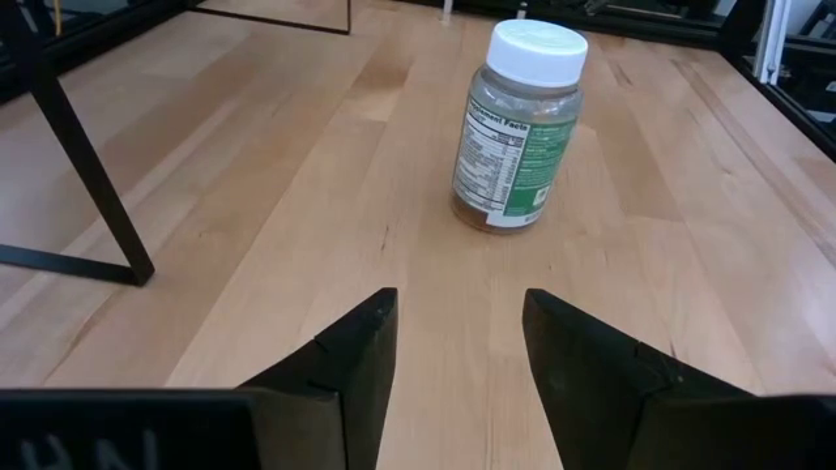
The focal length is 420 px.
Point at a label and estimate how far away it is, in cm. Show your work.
Pixel: (510, 149)
Edges: (458, 156), (552, 177)
Apparent size = √((552 - 458)² + (177 - 156)²) = 96 px
Actual size ≈ 5.7 cm
Depth = focal length · actual size / apparent size = 420 · 5.7 / 96 = 24.9 cm
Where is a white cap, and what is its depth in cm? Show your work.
Pixel: (538, 50)
Edges: (490, 41), (583, 65)
Apparent size = √((583 - 490)² + (65 - 41)²) = 96 px
Actual size ≈ 4.8 cm
Depth = focal length · actual size / apparent size = 420 · 4.8 / 96 = 21.0 cm
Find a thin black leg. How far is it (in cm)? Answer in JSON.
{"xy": [123, 226], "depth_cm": 19.2}
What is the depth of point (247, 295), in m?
0.219
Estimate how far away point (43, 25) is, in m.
0.380
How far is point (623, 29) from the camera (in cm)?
60.6
